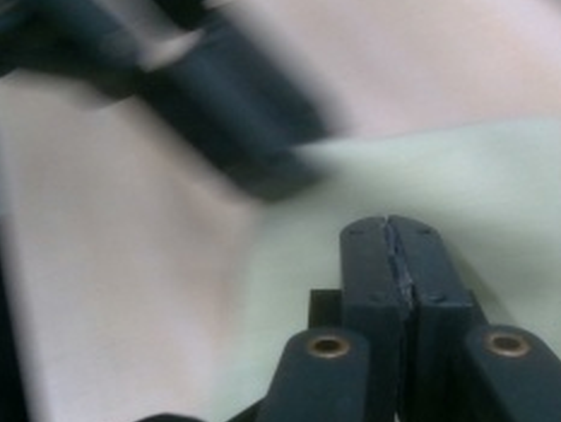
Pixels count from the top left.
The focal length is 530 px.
Camera distance of the cloth at pixel (482, 177)? 15.7 centimeters
Find the depth of the spot at pixel (51, 249). 16.5 centimeters
What is the distance between the camera and the spot at pixel (542, 165)? 15.7 centimeters
how far the cloth at pixel (482, 177) from the spot at pixel (559, 198) 2.3 centimeters
Now find how far the spot at pixel (174, 292) is from the spot at pixel (97, 203). 4.4 centimeters
